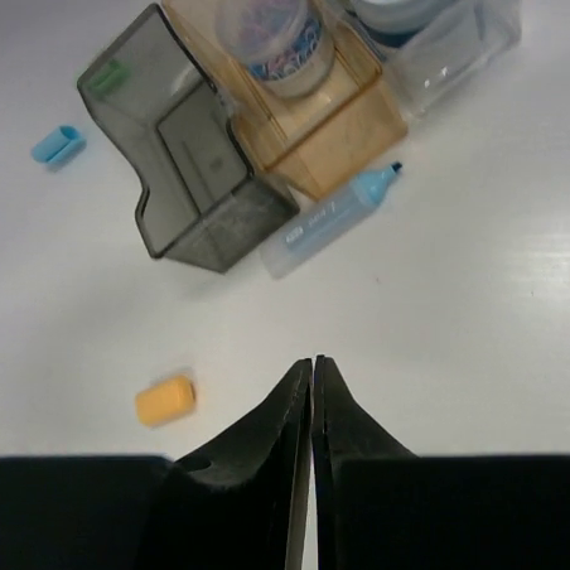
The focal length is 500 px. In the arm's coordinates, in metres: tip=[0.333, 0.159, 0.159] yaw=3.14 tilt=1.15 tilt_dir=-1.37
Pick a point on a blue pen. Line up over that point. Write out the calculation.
Blue pen: pixel (313, 230)
Spot straight below the gripper: (430, 393)
Gap right in the image ~ -0.062 m
Gap up in the image ~ 0.100 m
Image right, in the arm's axes = (cos(yaw), sin(yaw)) = (cos(3.14), sin(3.14)) = (-1.000, 0.002)
Image up, in the arm's axes = (-sin(yaw), cos(yaw)) = (-0.002, -1.000)
Move = gap right * image right + gap up * image up = -0.062 * (-1.000, 0.002) + 0.100 * (-0.002, -1.000) = (0.062, -0.100) m
Goal = tip + move = (0.333, 0.159) + (0.062, -0.100) = (0.395, 0.059) m
Distance to move = sqrt(0.062**2 + (-0.100)**2) = 0.118 m
Lined up before the move (within 0.02 m)? 0.118 >= 0.02, so no
